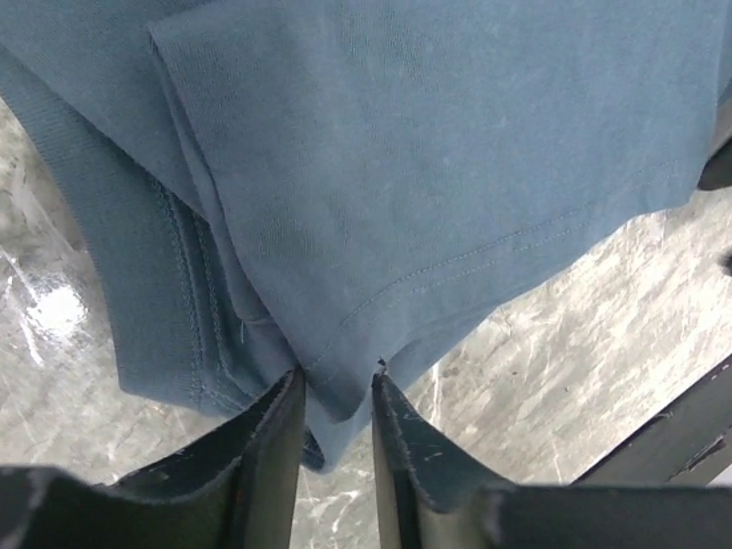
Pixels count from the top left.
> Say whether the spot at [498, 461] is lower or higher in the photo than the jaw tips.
Lower
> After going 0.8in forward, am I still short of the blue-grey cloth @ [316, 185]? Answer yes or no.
Yes
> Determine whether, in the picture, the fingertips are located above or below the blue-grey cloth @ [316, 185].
Below
